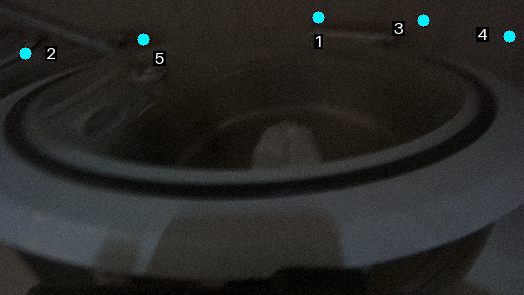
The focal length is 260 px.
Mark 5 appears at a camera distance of 0.615 meters.
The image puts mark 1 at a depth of 0.369 meters.
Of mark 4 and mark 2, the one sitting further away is mark 2.
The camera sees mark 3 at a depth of 0.303 meters.
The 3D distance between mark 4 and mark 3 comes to 0.083 meters.
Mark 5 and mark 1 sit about 0.443 meters from each other.
